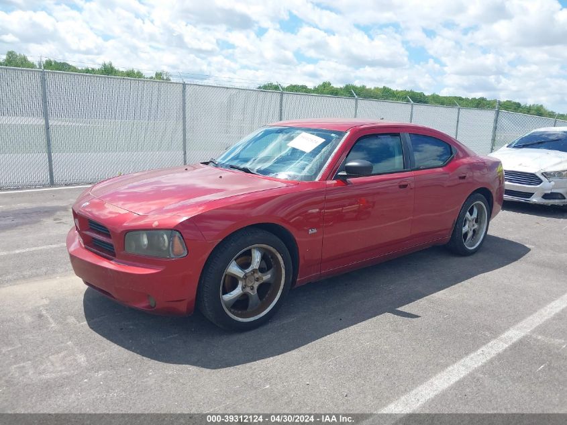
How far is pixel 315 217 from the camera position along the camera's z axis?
3861 millimetres

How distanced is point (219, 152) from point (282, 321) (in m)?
9.62

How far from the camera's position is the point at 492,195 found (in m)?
5.91

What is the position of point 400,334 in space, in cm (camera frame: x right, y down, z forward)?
(90, 93, 365)

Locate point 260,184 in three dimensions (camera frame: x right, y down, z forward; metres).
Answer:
(-0.19, -0.23, 3.83)

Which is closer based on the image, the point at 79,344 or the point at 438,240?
the point at 79,344

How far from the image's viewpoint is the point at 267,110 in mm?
13234

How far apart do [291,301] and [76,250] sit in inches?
71.6

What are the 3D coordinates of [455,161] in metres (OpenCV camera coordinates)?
(1.95, -0.58, 5.39)

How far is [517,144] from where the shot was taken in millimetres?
9906

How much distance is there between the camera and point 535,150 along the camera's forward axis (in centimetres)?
933

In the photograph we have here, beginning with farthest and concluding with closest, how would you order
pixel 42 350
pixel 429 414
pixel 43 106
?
pixel 43 106, pixel 42 350, pixel 429 414

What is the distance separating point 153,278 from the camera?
315 centimetres

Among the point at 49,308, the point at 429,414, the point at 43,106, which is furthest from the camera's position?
the point at 43,106

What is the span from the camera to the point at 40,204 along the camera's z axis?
7.91 metres

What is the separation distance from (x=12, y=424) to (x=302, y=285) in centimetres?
260

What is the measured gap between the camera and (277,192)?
12.1 ft

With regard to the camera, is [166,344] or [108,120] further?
[108,120]

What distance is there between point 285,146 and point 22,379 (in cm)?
278

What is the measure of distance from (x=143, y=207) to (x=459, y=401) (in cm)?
241

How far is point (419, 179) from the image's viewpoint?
4812mm

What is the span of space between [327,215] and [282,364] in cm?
131

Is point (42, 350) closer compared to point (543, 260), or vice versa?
point (42, 350)
